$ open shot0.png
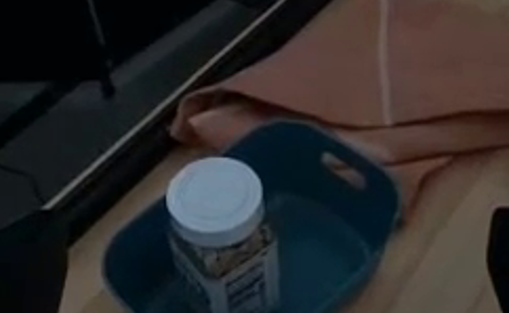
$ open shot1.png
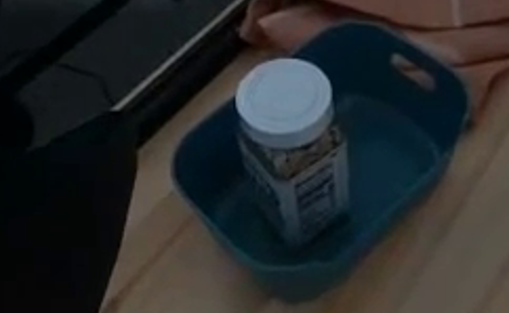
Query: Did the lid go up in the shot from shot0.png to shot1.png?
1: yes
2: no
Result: 1
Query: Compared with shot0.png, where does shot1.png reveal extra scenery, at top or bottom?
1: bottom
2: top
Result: 1
